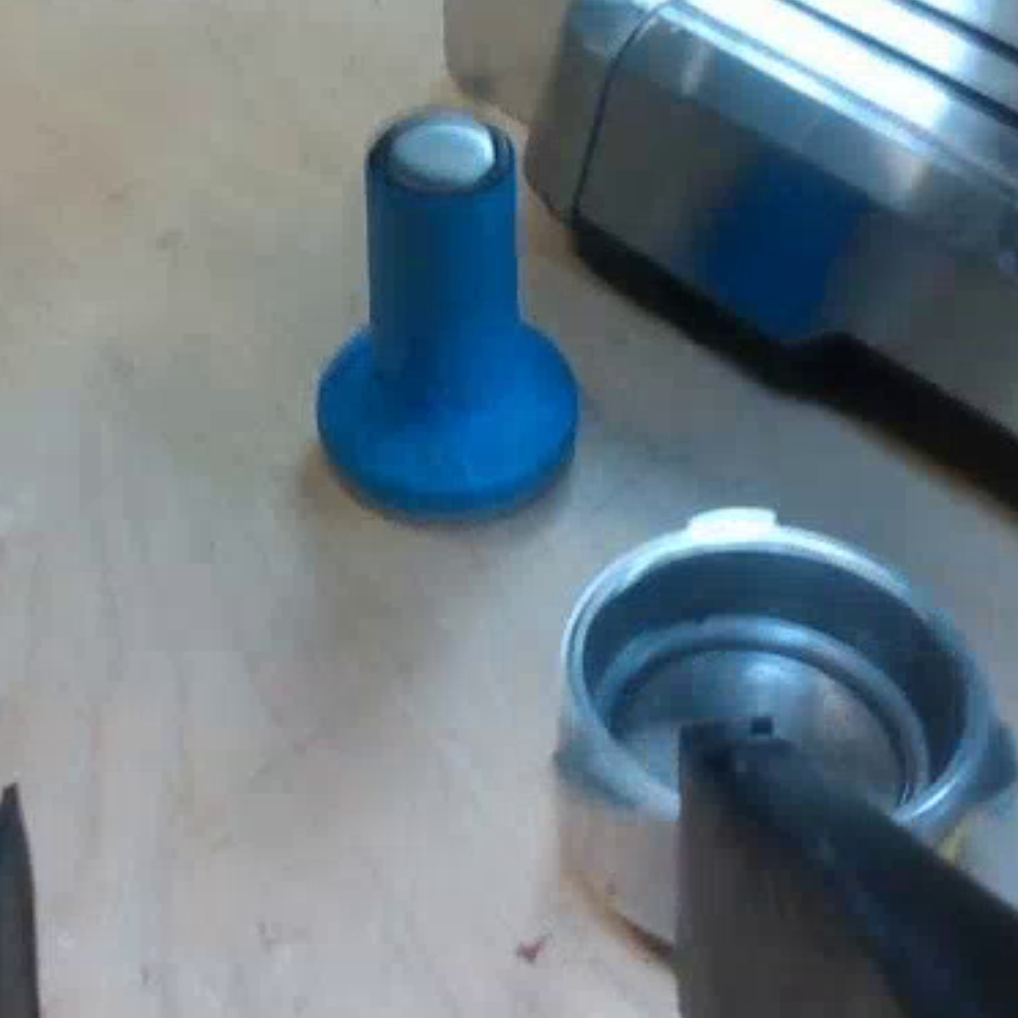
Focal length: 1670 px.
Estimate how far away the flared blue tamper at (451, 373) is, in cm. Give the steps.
True span ~ 7.3 cm
Endpoints: (432, 519), (486, 121)
Span in pixels = sqrt((486 - 432)**2 + (519 - 121)**2) = 402 px
Depth = focal length * true span / span in pixels = 1670 * 7.3 / 402 = 30.3 cm
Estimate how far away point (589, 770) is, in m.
0.235
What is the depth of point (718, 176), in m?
0.310
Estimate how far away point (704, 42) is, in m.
0.313
